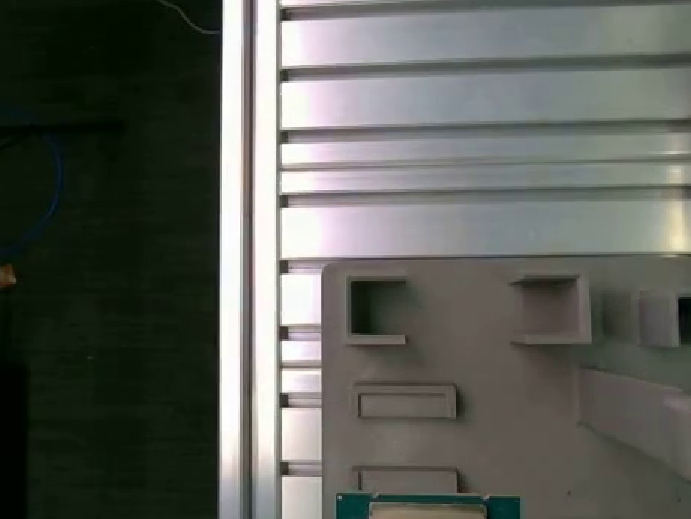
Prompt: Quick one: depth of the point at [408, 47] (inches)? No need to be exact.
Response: Roughly 14 in from the viewpoint.

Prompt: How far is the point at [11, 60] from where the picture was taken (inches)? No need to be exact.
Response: Estimated at 50 in.

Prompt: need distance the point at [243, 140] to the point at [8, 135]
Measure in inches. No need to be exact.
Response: Close to 39 in.

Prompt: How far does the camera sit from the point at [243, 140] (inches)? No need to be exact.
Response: Depth: 14 in.

